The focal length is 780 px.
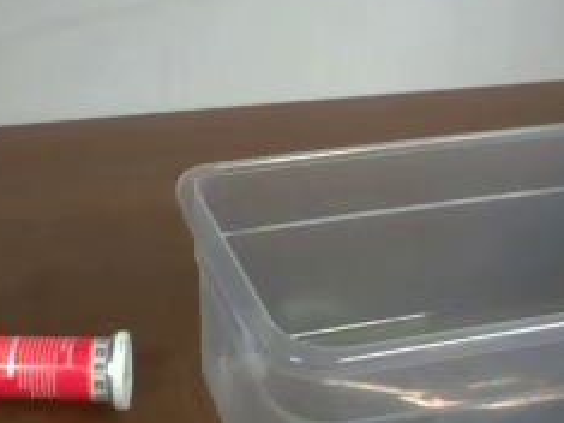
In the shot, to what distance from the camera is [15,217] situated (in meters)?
0.480

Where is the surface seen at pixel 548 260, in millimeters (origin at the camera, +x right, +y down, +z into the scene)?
(136, 26, 431)

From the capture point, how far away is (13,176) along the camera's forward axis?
524 millimetres

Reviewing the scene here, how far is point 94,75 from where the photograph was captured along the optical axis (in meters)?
0.611

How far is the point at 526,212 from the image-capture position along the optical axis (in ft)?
1.338

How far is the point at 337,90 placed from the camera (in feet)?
2.268

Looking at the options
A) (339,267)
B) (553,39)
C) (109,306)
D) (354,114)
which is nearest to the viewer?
(339,267)

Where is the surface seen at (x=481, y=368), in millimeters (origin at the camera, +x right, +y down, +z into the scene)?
(64, 51, 268)

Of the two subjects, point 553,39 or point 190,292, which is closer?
point 190,292

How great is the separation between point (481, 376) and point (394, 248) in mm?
123

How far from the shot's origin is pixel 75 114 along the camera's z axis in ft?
2.029

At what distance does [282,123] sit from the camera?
2.081ft

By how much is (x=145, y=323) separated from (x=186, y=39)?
29.7cm

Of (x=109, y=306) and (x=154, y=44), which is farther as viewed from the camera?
(x=154, y=44)

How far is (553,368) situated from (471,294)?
14.2 centimetres

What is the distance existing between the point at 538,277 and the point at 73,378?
250 millimetres

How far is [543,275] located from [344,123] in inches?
9.73

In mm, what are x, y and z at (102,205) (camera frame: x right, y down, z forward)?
(-119, -4, 501)

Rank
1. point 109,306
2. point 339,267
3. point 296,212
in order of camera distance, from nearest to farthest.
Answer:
point 296,212 < point 339,267 < point 109,306

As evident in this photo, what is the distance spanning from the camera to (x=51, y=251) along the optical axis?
44.8 centimetres

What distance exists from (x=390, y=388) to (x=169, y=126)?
399 mm

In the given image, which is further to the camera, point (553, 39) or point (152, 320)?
point (553, 39)

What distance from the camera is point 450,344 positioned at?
25.6cm
